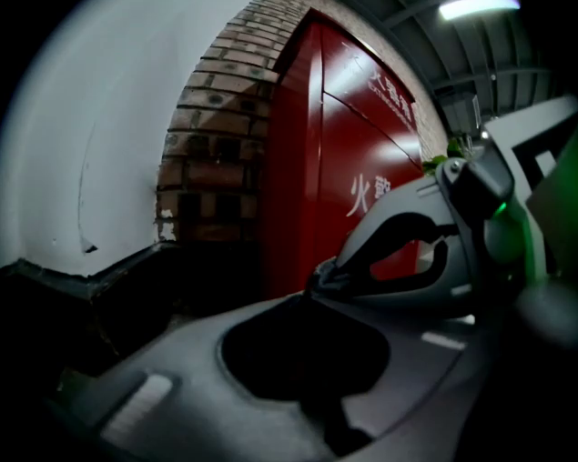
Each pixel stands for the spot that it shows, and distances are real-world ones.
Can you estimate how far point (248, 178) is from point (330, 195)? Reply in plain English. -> approx 22 cm
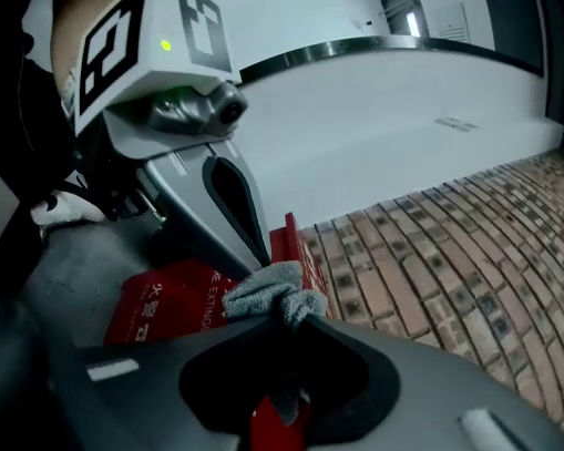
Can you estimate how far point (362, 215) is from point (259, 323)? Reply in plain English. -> approx 54 cm
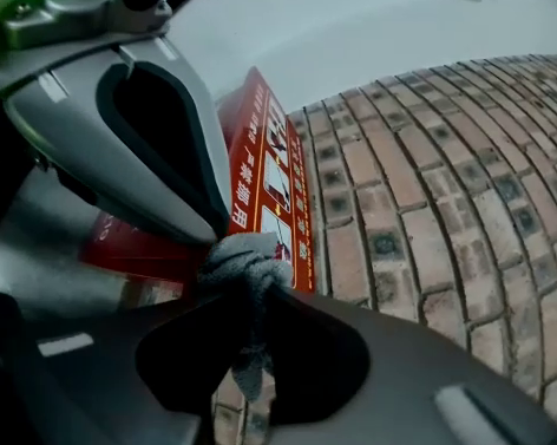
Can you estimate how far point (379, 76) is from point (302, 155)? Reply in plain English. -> approx 39 cm
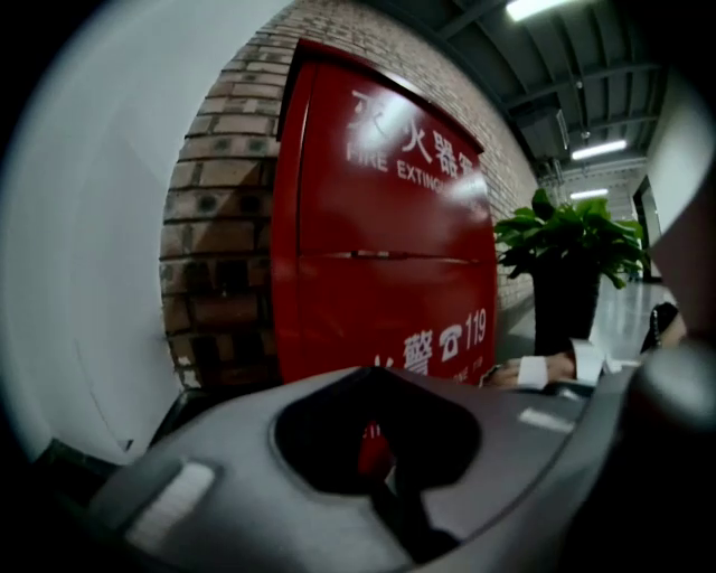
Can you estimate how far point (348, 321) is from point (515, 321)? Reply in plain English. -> approx 131 cm
